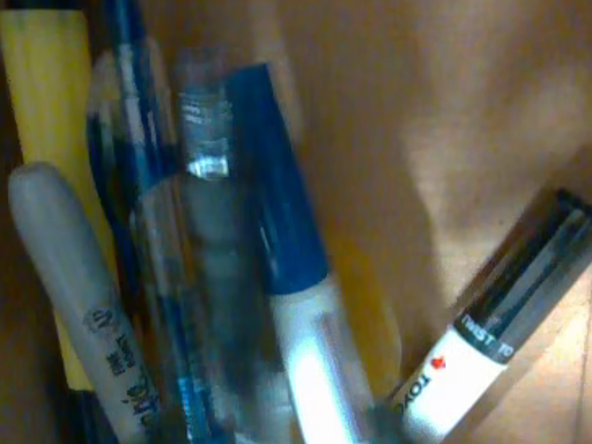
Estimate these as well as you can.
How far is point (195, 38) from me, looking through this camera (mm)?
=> 109 millimeters
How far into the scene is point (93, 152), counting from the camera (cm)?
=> 9.7 centimeters
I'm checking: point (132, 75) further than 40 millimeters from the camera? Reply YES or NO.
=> YES
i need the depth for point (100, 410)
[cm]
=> 11.1 centimeters
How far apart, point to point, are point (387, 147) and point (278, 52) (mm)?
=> 31 millimeters
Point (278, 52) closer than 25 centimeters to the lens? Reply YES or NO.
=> YES
